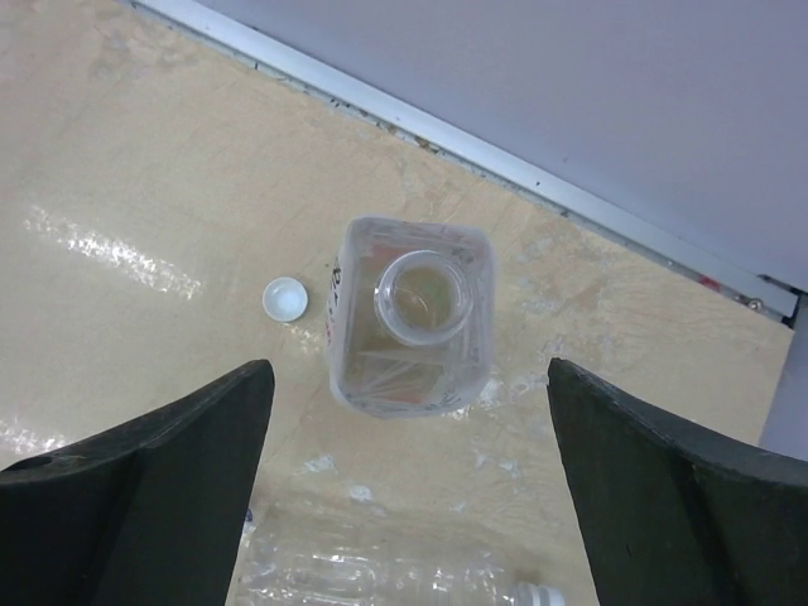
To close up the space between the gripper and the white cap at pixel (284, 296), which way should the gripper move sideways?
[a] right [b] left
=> b
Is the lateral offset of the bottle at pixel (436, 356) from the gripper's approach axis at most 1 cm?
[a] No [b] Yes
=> a
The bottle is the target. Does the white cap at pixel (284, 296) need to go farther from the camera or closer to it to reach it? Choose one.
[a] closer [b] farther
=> a
